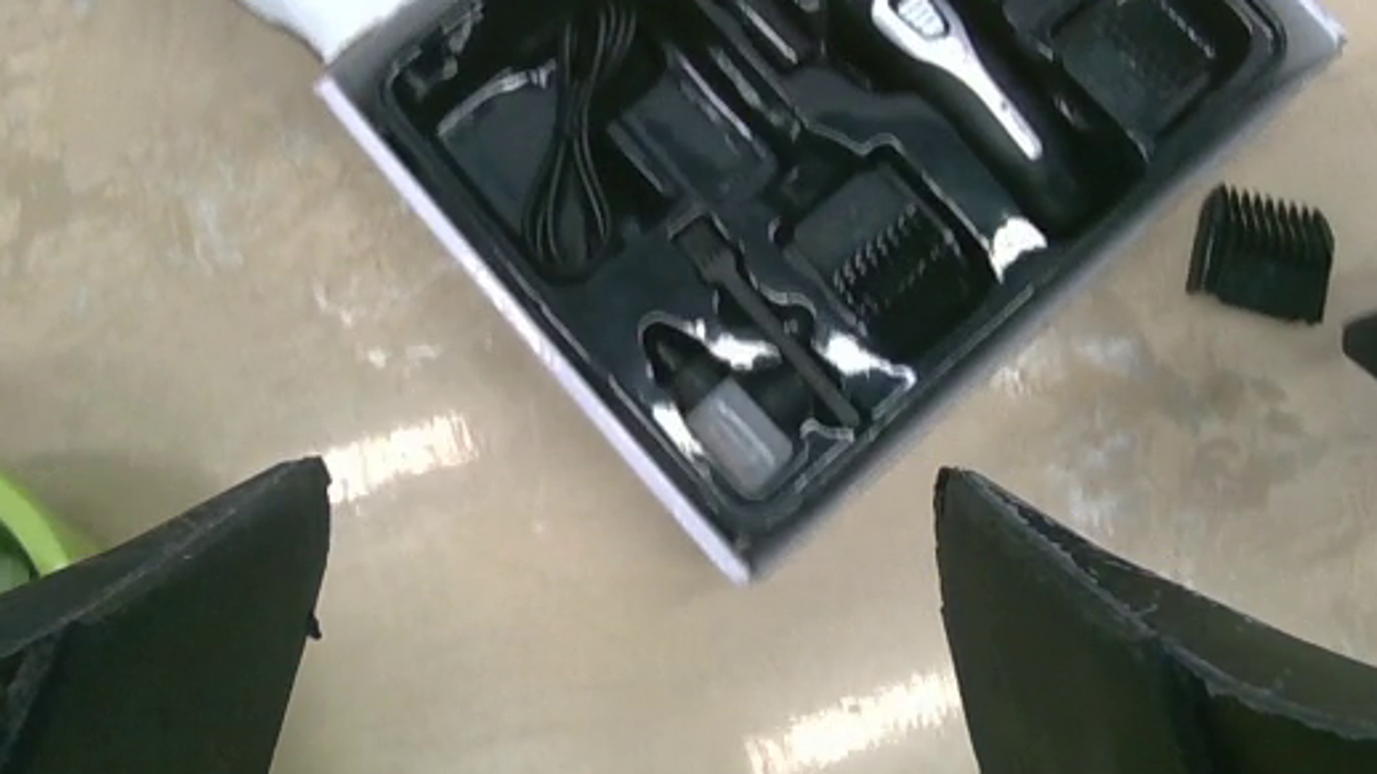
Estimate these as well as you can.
How wide does the hand have to open to take the black comb attachment located at (1261,248) in mm? Reply in plain English.
About 51mm, judging by the image.
